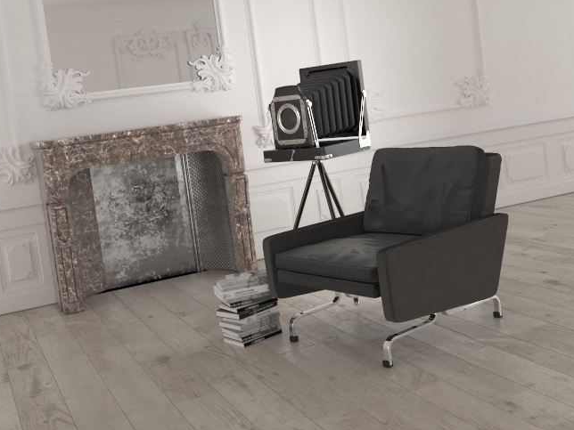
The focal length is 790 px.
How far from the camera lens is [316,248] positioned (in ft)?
13.9

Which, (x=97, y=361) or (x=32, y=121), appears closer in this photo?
(x=97, y=361)

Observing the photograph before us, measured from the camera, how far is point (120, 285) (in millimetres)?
6387

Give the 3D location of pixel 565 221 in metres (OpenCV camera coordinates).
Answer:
(2.36, 0.05, 6.67)

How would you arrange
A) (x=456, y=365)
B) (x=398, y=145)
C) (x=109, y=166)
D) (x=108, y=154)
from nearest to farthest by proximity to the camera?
(x=456, y=365), (x=108, y=154), (x=109, y=166), (x=398, y=145)

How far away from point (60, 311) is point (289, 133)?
7.36 feet

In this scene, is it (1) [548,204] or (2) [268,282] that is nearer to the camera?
(2) [268,282]

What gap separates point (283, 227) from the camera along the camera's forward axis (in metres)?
6.78

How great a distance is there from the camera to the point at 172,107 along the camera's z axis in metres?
6.30

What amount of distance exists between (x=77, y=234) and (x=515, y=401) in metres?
3.81

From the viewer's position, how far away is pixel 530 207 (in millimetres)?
7476

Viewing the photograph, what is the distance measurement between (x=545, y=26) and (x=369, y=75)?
2.08 m

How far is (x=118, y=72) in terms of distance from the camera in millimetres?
6110

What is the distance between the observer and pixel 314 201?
6874mm

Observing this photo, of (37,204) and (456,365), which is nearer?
(456,365)

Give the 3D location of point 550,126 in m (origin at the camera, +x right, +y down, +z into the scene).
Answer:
(2.64, -0.88, 7.82)

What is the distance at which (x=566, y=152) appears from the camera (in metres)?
7.93

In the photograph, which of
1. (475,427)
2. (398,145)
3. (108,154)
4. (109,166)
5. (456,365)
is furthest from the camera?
(398,145)

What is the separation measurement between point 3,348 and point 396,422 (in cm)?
286

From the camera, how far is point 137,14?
6125 mm

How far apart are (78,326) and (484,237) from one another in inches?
110

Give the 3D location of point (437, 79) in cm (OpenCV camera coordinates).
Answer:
(141, -127, 727)

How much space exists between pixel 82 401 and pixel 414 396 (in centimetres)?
163
